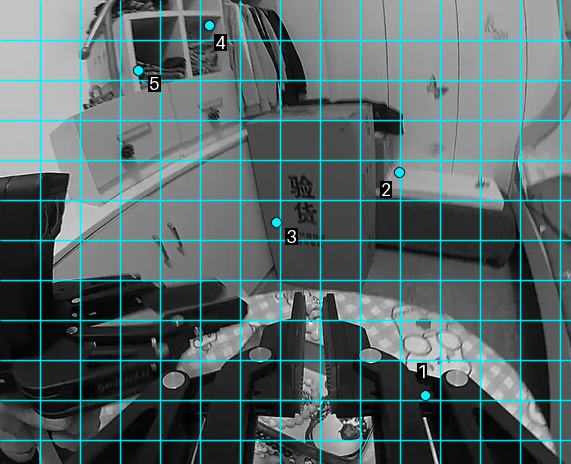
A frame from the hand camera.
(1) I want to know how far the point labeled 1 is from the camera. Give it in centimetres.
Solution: 6.1 centimetres.
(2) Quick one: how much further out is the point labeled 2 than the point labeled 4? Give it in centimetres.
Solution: 51.0 centimetres.
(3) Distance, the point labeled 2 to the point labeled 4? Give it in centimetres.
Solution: 127.3 centimetres.
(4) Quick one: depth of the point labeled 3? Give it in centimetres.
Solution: 125.8 centimetres.
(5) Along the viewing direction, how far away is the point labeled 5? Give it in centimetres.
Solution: 72.2 centimetres.
